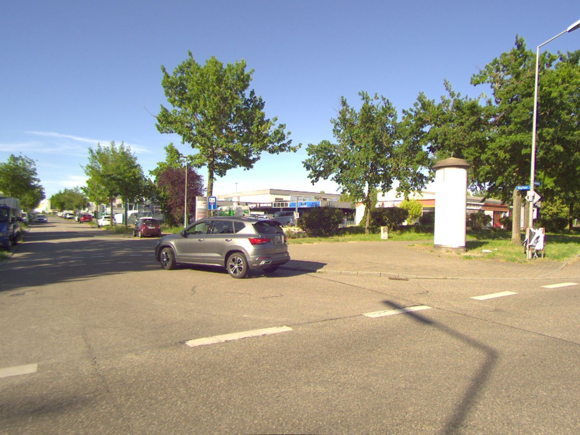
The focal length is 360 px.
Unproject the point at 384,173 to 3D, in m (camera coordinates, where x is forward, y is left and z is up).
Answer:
(24.90, -6.59, 2.93)

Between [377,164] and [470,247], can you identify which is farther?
[377,164]

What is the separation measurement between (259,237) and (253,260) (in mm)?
597

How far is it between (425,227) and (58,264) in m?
26.9

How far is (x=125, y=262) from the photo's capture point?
11401 millimetres

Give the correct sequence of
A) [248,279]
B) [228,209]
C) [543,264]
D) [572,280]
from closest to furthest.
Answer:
[248,279] < [572,280] < [543,264] < [228,209]

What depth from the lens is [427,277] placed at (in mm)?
9739

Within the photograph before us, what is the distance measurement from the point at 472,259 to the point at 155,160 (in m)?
32.6

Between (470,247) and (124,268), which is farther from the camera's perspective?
(470,247)

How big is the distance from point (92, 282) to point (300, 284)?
189 inches

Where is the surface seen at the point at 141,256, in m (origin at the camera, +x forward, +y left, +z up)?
(13.59, 5.67, -1.43)

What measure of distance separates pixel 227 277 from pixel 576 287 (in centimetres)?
840

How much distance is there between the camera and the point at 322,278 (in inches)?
365

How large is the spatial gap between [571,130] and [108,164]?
38381mm

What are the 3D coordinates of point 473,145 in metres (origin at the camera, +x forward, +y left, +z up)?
(20.55, -10.52, 3.98)

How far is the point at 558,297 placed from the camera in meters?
7.28

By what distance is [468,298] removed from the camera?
7.26m

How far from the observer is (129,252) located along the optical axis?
15.0 m

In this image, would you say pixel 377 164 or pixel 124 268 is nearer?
pixel 124 268

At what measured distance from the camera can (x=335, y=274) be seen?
10289 millimetres

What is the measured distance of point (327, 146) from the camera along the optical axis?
25.2 metres

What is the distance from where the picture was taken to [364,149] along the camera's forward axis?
24264mm

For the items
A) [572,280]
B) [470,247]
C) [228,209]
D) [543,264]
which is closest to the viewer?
[572,280]
